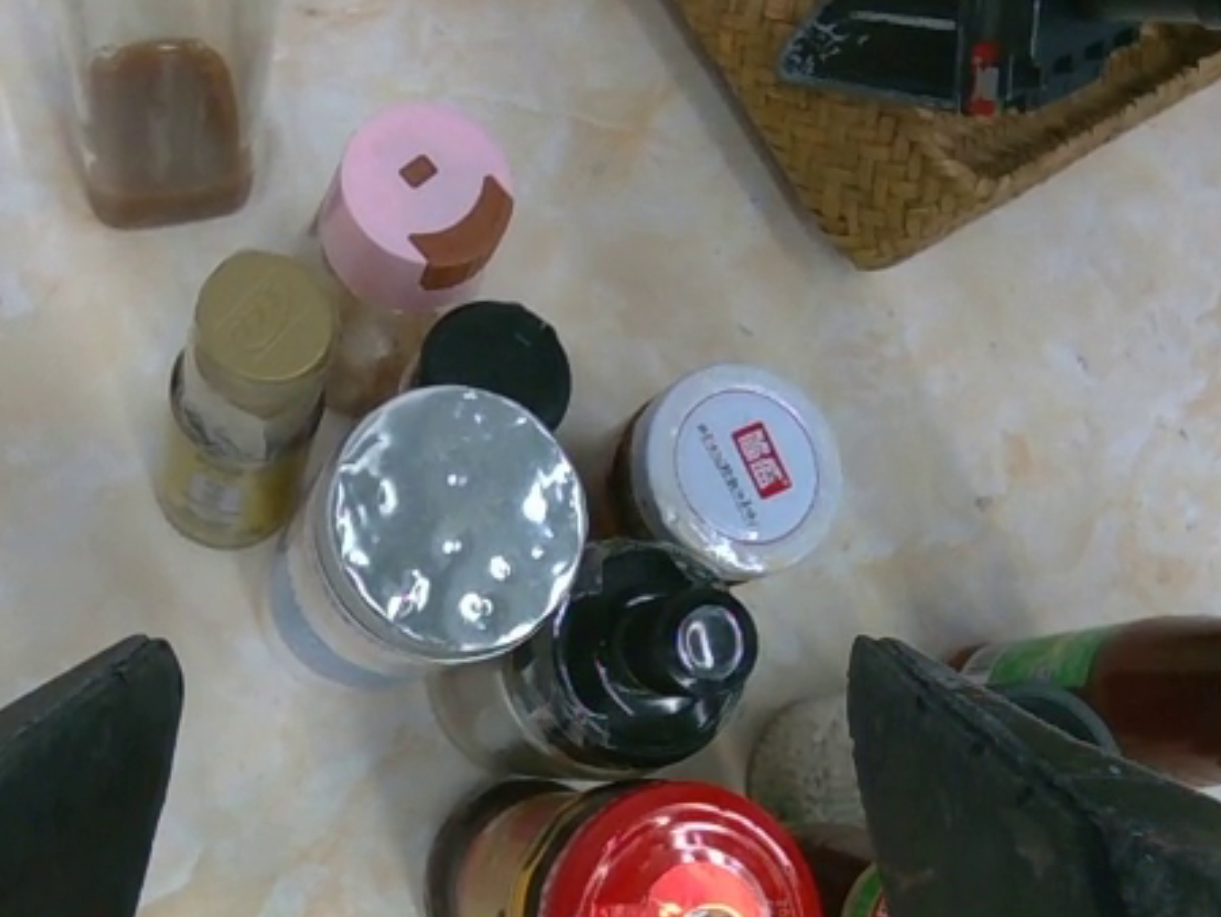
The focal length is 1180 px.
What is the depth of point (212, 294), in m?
0.24
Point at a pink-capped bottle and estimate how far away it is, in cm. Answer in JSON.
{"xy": [413, 218], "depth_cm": 30.2}
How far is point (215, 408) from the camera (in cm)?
25.5
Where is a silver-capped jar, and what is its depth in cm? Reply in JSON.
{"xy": [435, 535], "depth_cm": 24.2}
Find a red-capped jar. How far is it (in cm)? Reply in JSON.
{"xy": [619, 902], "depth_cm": 25.0}
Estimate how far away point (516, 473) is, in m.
0.25
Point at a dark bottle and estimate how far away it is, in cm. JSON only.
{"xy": [603, 704], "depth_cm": 28.6}
